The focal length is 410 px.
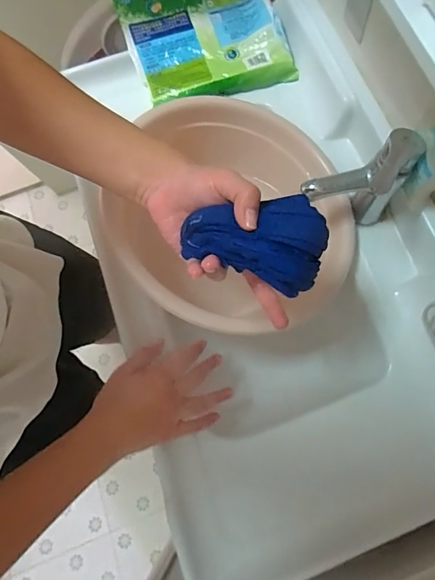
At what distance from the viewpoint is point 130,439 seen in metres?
0.493

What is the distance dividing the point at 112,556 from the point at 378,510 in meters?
1.054

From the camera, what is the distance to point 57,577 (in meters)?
1.317

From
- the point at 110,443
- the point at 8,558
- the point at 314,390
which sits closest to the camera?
the point at 8,558

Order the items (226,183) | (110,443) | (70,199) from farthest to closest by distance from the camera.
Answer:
(70,199), (110,443), (226,183)

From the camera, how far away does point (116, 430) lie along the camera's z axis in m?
0.489

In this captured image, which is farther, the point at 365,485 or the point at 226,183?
the point at 365,485

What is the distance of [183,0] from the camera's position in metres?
0.673

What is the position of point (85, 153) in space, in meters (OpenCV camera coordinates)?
(-0.121, -0.127, 0.378)

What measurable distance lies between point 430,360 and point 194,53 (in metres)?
0.618

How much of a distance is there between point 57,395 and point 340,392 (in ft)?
1.550

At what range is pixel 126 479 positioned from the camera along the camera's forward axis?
1.358m

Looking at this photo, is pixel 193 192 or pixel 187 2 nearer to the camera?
pixel 193 192

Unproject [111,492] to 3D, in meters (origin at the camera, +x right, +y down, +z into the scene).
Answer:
(-0.311, 0.598, 1.350)

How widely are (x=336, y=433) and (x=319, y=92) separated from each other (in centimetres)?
53.2

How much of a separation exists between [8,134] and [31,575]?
135.8cm

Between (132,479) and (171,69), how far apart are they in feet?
3.871

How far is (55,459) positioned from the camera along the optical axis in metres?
0.459

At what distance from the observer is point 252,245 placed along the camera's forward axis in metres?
0.330

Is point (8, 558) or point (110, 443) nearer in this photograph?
point (8, 558)

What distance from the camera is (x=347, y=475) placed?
55.3 centimetres

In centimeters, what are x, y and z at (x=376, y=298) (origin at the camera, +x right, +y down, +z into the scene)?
(23.7, 1.1, 59.4)

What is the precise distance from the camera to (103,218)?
23.34 inches
